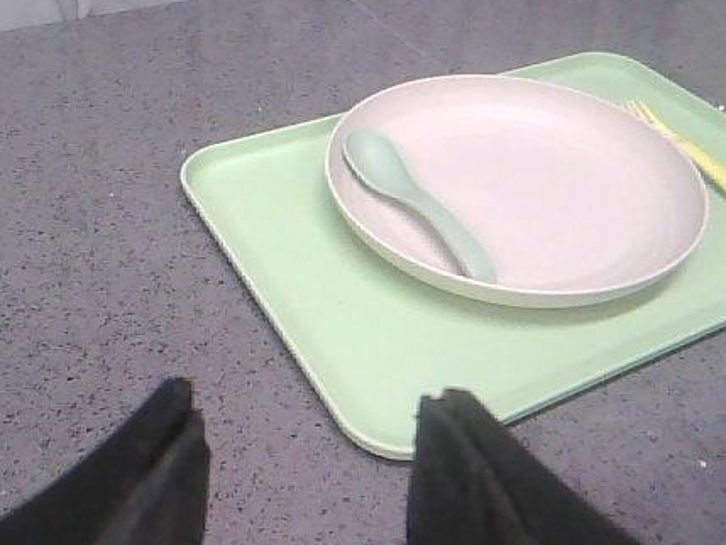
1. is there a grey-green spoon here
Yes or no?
yes
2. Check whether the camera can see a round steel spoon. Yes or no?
no
